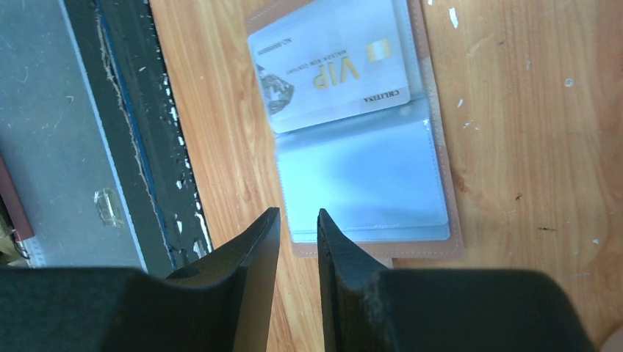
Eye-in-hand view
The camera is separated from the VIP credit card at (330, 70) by seventeen centimetres.
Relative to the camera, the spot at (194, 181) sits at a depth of twenty-seven centimetres.
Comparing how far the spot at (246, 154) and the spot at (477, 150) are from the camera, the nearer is the spot at (477, 150).
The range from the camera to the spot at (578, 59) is twelve centimetres.
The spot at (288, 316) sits twenty-five centimetres from the camera.
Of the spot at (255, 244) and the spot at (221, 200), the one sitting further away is the spot at (221, 200).
